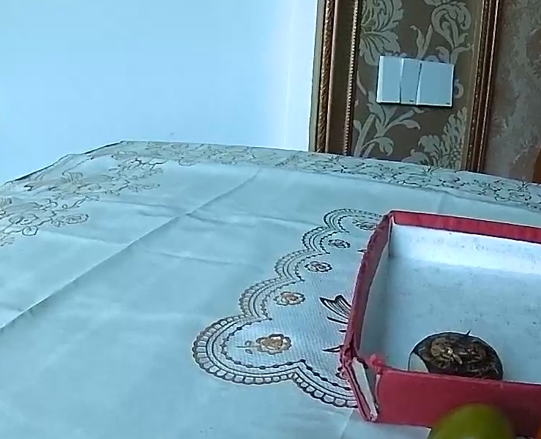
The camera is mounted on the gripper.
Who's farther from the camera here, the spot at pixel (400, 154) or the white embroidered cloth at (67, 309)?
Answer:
spot at pixel (400, 154)
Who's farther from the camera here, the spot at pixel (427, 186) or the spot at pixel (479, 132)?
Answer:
spot at pixel (479, 132)
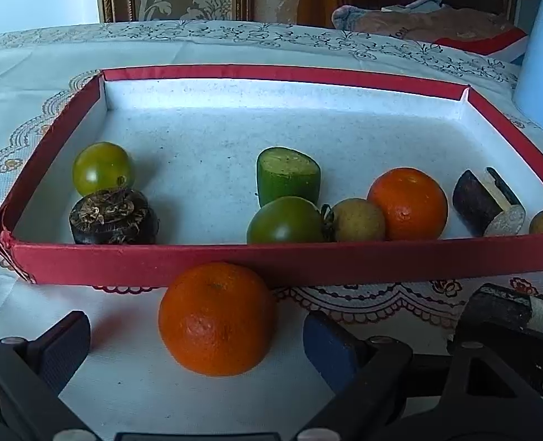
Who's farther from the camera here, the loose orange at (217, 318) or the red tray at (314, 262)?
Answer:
red tray
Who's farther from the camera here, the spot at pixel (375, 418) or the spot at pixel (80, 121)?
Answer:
spot at pixel (80, 121)
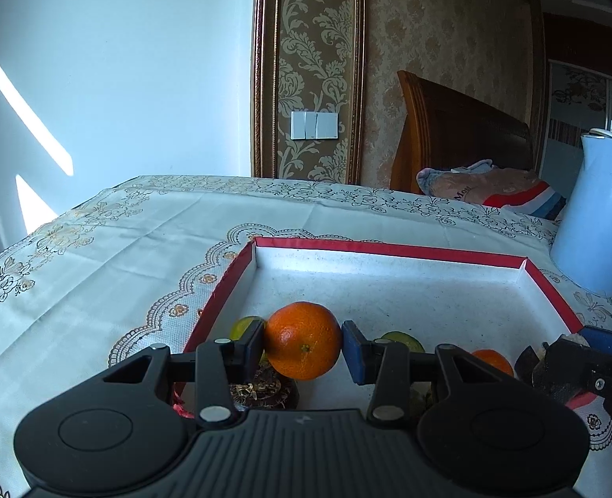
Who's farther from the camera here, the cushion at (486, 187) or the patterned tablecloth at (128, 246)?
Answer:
cushion
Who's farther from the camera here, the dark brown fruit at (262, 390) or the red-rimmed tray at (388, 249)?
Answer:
red-rimmed tray
